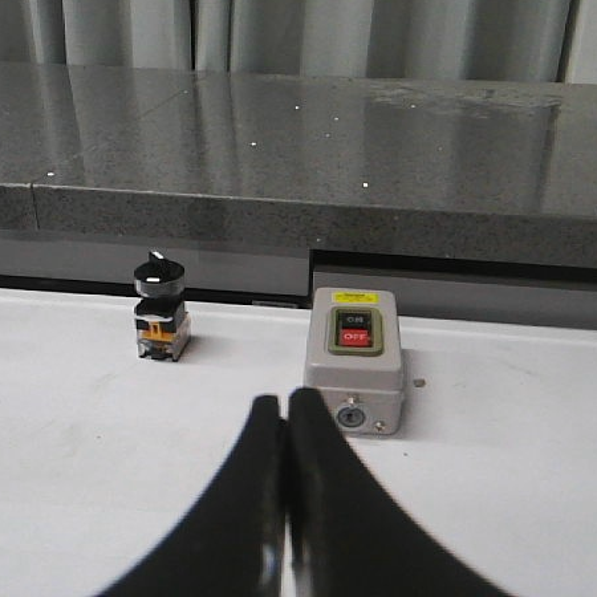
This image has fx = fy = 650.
1. Is the grey box's width bigger than 8 centimetres? Yes or no?
no
2. Along the viewing direction, how far away is the grey box (cm)?
around 38.3 centimetres
